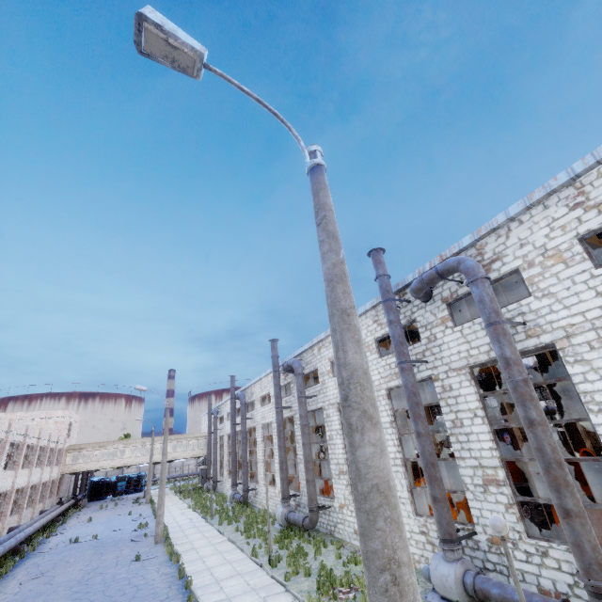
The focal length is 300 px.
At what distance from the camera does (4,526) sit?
23.4 meters

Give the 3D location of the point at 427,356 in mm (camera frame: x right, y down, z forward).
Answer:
(5290, 2301, 12586)

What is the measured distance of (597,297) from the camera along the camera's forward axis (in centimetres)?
795

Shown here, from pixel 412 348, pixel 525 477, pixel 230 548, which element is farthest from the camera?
pixel 525 477

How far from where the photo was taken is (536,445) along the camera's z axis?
7789 mm

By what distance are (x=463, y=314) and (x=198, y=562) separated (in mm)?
20685

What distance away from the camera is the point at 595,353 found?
310 inches

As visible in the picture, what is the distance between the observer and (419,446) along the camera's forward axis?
36.2 ft

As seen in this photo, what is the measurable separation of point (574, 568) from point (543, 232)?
9.18 m

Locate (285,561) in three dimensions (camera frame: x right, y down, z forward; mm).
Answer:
(-744, 12461, 14422)

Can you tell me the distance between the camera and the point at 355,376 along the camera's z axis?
114 inches

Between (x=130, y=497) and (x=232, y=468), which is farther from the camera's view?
(x=130, y=497)

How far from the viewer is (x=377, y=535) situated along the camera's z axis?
238 centimetres

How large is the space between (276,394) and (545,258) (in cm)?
1904

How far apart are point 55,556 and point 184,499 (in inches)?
779

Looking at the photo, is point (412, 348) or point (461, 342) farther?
point (412, 348)

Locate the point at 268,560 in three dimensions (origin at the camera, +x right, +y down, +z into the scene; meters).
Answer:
(-1.53, 12.23, 14.21)

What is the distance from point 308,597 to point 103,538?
2146 centimetres

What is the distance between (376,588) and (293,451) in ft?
181

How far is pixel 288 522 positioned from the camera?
63.9ft

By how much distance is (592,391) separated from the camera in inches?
310

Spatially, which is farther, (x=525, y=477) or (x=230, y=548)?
(x=525, y=477)

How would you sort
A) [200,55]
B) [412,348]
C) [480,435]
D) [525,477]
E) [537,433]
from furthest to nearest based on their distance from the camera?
[525,477]
[412,348]
[480,435]
[537,433]
[200,55]
